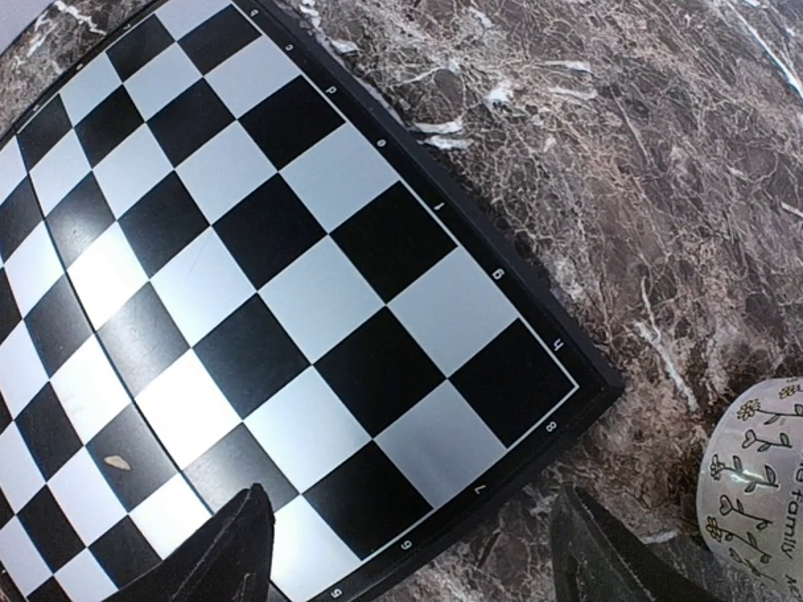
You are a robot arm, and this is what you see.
<question>Estimate the left/right move needed to align the gripper with the patterned mug. Measure in meters. Answer in JSON. Use signs: + is right.</question>
<answer>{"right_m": 0.118}</answer>
<question>Compute the depth of the patterned mug in camera coordinates. Measure in meters. Answer in JSON.</question>
<answer>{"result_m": 0.104}</answer>
<question>What vertical jog, in the gripper's frame, puts the fingertips in line with the patterned mug (meters)? Answer in JSON. Positive means down.</question>
<answer>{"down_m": 0.022}</answer>
